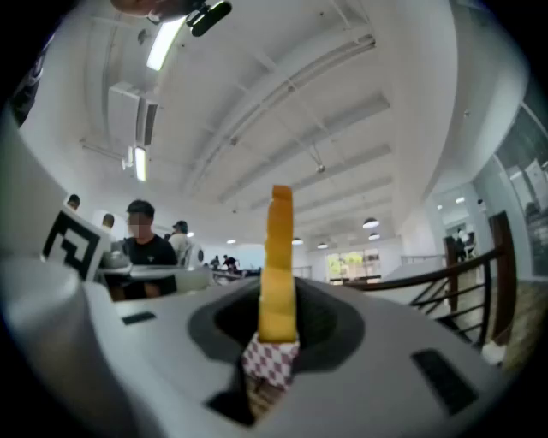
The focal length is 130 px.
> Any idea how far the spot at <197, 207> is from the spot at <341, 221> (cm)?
631.1
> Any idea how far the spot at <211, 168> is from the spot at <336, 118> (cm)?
273.0
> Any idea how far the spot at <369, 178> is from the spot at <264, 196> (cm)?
354.8
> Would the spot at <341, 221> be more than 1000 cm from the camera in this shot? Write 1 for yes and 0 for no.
0
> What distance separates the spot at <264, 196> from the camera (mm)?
4641
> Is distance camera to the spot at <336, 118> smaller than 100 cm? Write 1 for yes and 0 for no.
0
